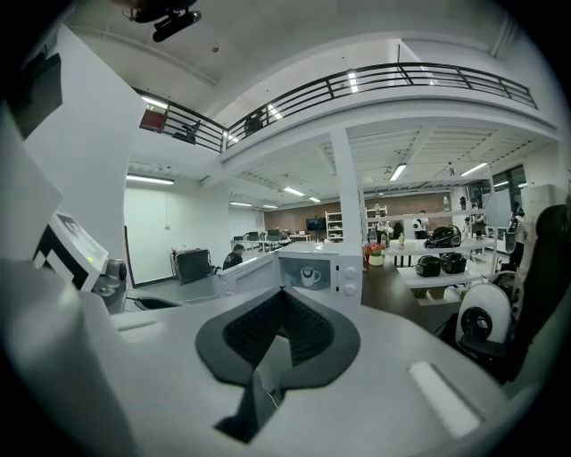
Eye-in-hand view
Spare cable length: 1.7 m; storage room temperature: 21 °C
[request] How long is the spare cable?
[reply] The spare cable is 1.7 m long.
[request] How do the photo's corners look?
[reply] Dark, with fisheye vignetting.
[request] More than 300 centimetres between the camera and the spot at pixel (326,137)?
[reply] no
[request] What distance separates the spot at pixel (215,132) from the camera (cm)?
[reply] 265 centimetres
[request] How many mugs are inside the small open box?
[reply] There is one mug inside it.
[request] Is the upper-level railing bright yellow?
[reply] No, it's dark.
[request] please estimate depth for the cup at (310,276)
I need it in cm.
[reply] 65 centimetres
